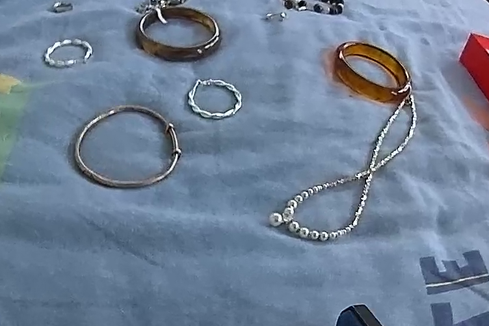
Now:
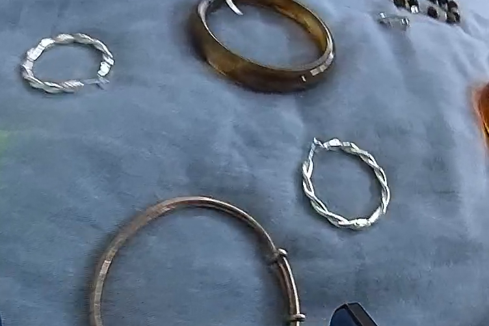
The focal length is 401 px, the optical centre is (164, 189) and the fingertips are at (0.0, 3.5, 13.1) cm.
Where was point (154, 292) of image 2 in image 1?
[106, 142]
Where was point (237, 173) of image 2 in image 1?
[151, 95]
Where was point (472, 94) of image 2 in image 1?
[325, 52]
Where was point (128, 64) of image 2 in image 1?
[100, 52]
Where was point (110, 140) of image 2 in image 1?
[87, 82]
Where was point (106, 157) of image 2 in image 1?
[85, 89]
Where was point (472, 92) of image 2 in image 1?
[326, 50]
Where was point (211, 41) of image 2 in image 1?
[143, 37]
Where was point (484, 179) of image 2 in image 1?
[319, 95]
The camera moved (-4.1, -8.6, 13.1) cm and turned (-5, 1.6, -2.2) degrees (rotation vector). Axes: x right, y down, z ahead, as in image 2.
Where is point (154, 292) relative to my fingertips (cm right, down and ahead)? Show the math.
Same point in image 1: (106, 142)
Lens distortion: small
Without the rotation = (106, 142) rotated by (5, -1.6, 2.2) degrees = (96, 103)
Disparity in y = 103 - 292 = -189 px
Pixels from centre = 103 - 189 = -86 px
Depth = (focal length × move down - pixels from centre × move ahead) / disparity = (401 × (-8.6) - (-86) × 13.1) / (-189) = (-3448.6 - (-1126.6)) / (-189) = -2322 / (-189) = 12.3 cm
Right of the camera = (x - centre x) × depth / focal length = (154 - 164) × 12.3 / 401 = -0.3 cm
Down from the camera = (y - centre y) × depth / focal length = (292 - 189) × 12.3 / 401 = 3.2 cm
From the fingertips = (right, down, depth) - fingertips = (-0.3, 3.2, 12.3) - (0.0, 3.5, 13.1) = (-0.3, -0.3, -0.8) cm
Would closing now pinch that exact spot? yes
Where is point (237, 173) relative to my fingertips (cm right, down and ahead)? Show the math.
Same point in image 1: (151, 95)
Lens distortion: small
Without the rotation = (151, 95) rotated by (5, -1.6, 2.2) degrees = (144, 56)
Disparity in y = 56 - 173 = -117 px
Pixels from centre = 56 - 189 = -133 px
Depth = (focal length × move down - pixels from centre × move ahead) / disparity = (401 × (-8.6) - (-133) × 13.1) / (-117) = (-3448.6 - (-1742.3)) / (-117) = -1706.3 / (-117) = 14.6 cm
Right of the camera = (x - centre x) × depth / focal length = (237 - 164) × 14.6 / 401 = 2.7 cm
Down from the camera = (y - centre y) × depth / focal length = (173 - 189) × 14.6 / 401 = -0.6 cm
From the fingertips = (right, down, depth) - fingertips = (2.7, -0.6, 14.6) - (0.0, 3.5, 13.1) = (2.7, -4.1, 1.5) cm
Would closing now pinch that exact spot? no
